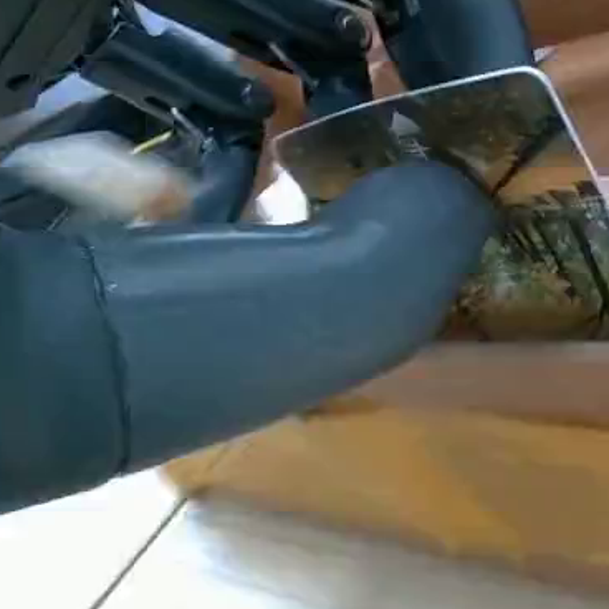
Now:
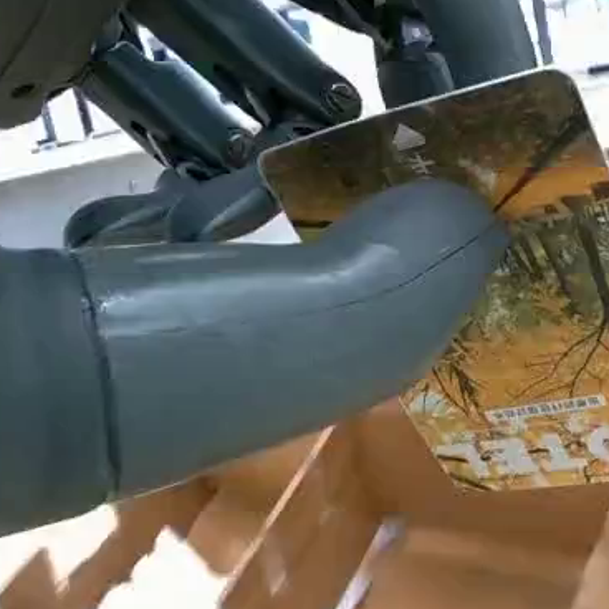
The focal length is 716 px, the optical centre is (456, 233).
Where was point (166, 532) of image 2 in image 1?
hidden
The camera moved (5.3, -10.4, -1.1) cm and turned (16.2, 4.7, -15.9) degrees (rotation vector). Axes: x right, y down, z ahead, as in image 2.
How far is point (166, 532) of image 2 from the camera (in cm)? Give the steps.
In image 1: hidden, so can't triangulate
Estimated depth ≈ 29.6 cm
